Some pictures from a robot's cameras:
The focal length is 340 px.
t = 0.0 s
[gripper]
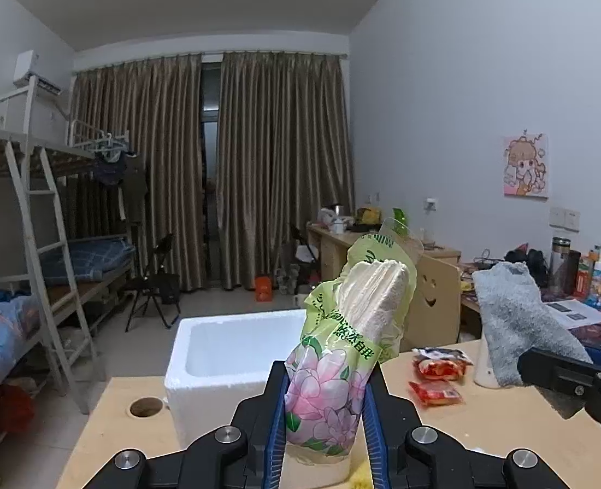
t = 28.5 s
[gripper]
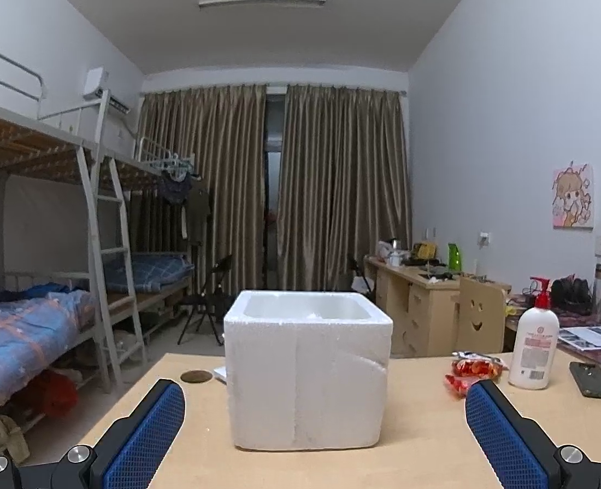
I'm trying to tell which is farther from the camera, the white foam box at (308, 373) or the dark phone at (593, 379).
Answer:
the dark phone
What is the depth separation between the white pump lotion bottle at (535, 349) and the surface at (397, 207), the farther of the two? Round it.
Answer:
roughly 3.3m
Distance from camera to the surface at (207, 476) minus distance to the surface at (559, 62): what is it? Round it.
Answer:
roughly -0.9m
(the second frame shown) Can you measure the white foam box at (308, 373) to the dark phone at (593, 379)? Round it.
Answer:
roughly 0.6m
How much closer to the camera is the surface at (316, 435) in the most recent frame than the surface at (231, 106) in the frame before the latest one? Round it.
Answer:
3.1m
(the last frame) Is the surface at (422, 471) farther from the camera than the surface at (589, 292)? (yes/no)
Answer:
no
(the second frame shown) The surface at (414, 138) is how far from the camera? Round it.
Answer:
roughly 3.6m
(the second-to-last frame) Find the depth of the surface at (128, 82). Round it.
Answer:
roughly 3.2m
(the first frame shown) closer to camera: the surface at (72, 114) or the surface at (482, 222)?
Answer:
the surface at (482, 222)
